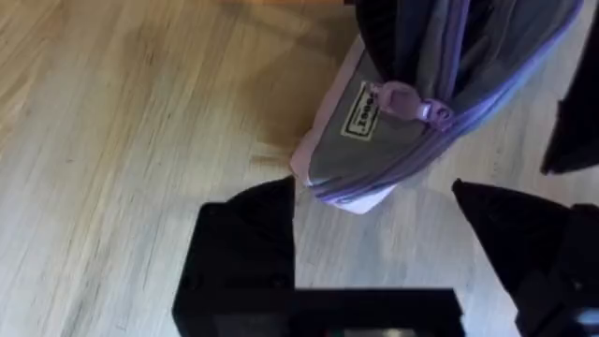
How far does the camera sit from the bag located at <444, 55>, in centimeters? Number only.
17.8
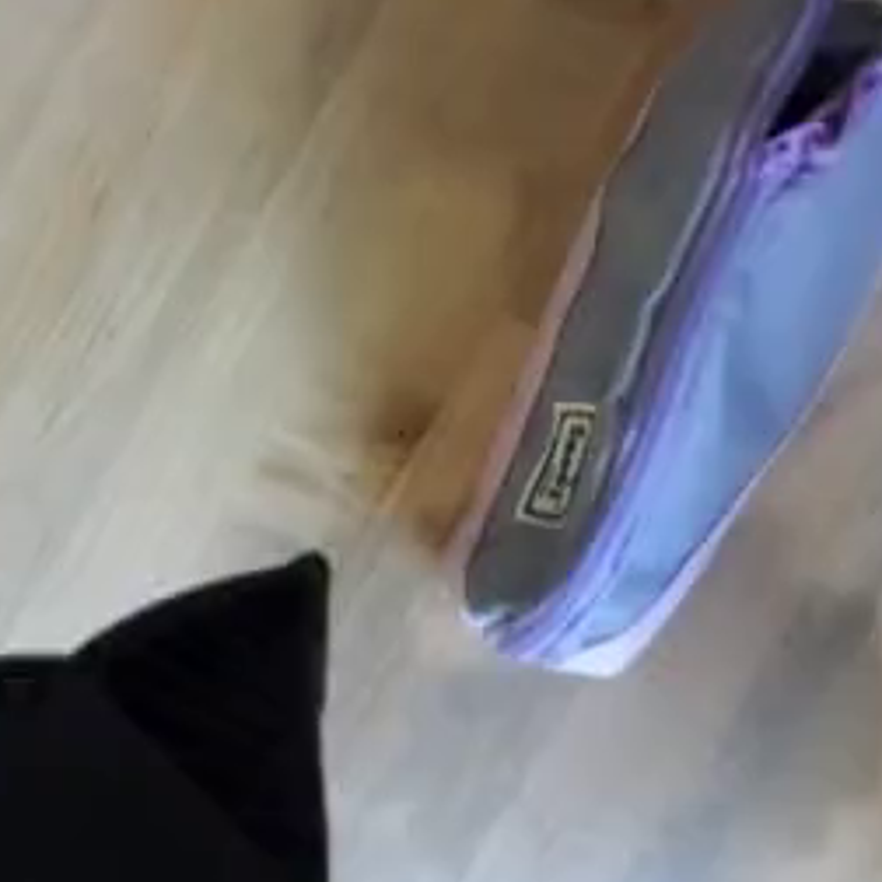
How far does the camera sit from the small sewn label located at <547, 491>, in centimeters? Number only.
38.0
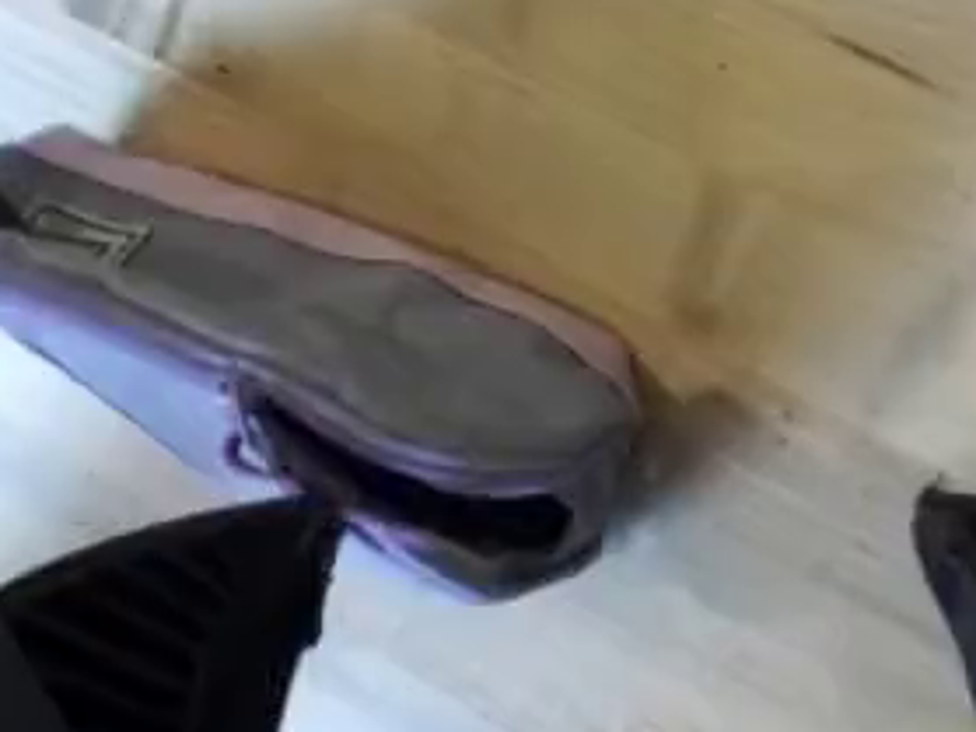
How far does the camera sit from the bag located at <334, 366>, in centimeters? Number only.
31.9
